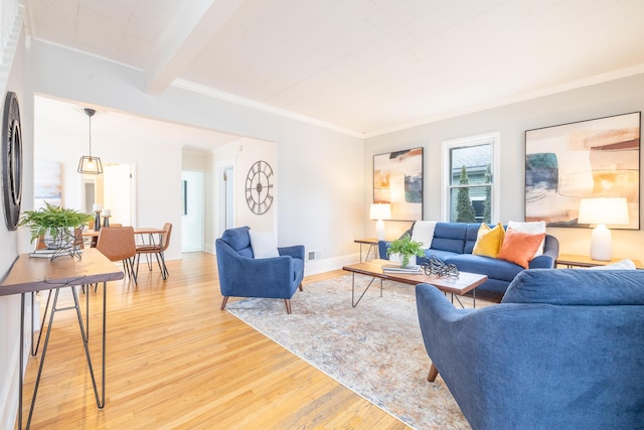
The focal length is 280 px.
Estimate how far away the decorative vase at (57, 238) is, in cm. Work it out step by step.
Edge pixels: (43, 238), (74, 238)
Real span: about 20.6 cm
Apparent span = 74 - 43 = 31 px
Distance = focal length * real span / apparent span = 280 * 20.6 / 31 = 186.1 cm
